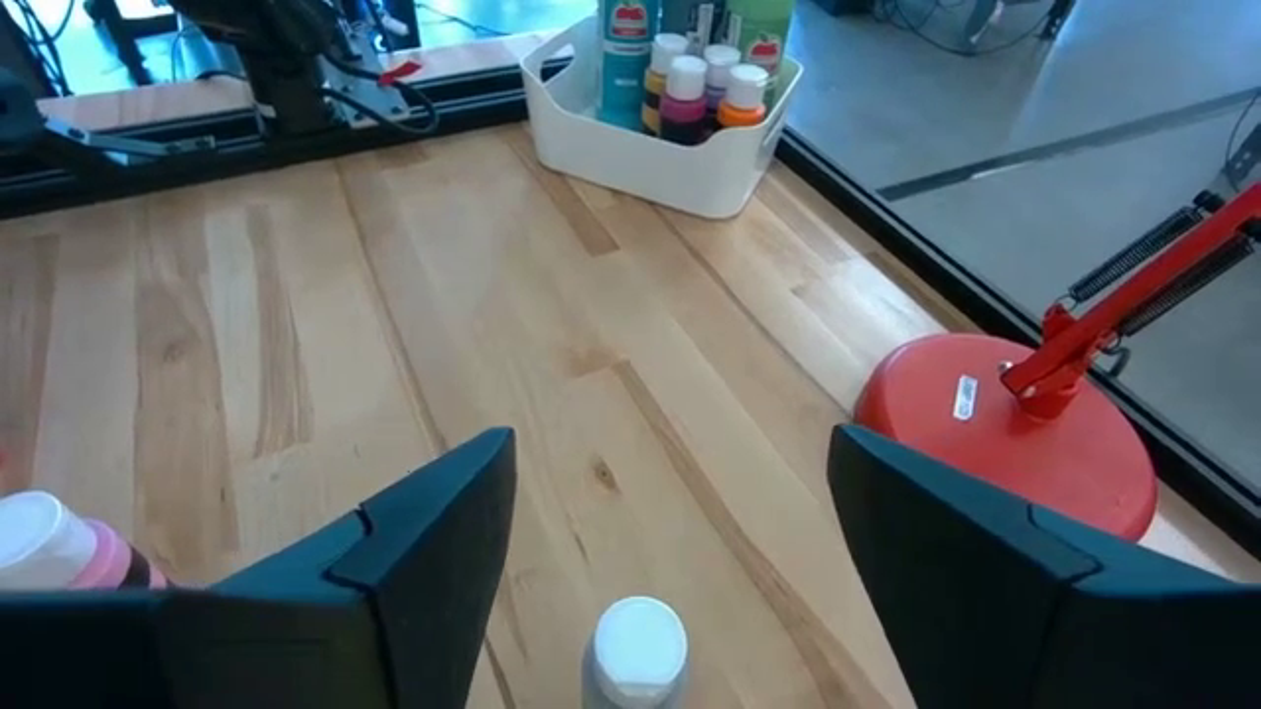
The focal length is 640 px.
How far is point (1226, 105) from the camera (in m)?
2.625
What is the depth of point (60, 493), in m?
0.310
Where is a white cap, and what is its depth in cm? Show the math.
Position in the image: (641, 637)
Opposite edges: (594, 652), (686, 652)
Size in pixels = 686 - 594 = 92 px
Actual size ≈ 2.6 cm
Distance from the camera = focal length × actual size / size in pixels = 640 × 2.6 / 92 = 18.1 cm
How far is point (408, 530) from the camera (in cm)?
6.9
